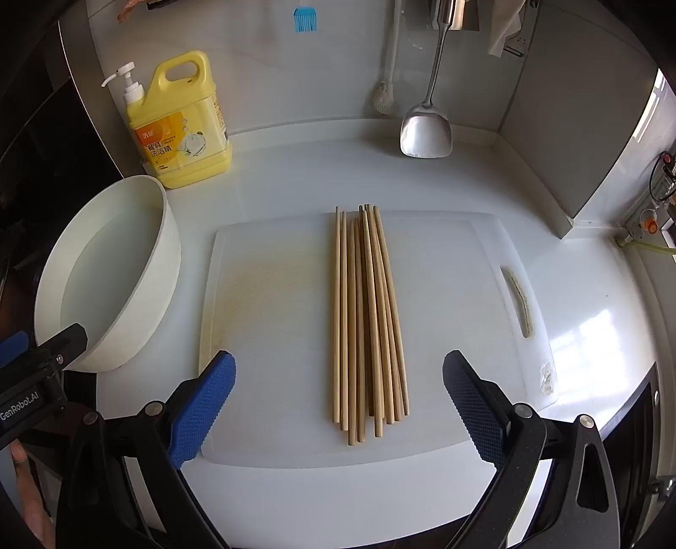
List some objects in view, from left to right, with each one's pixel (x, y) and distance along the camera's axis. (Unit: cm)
yellow dish soap bottle: [178, 126]; 25.9 cm
blue silicone brush: [195, 404]; 6.8 cm
wooden chopstick: [352, 322]; 24.1 cm
wooden chopstick: [361, 380]; 21.6 cm
wooden chopstick: [378, 398]; 20.4 cm
wooden chopstick: [380, 284]; 25.6 cm
white brush: [382, 97]; 34.4 cm
metal spatula: [426, 131]; 34.5 cm
white plastic cutting board: [461, 283]; 26.9 cm

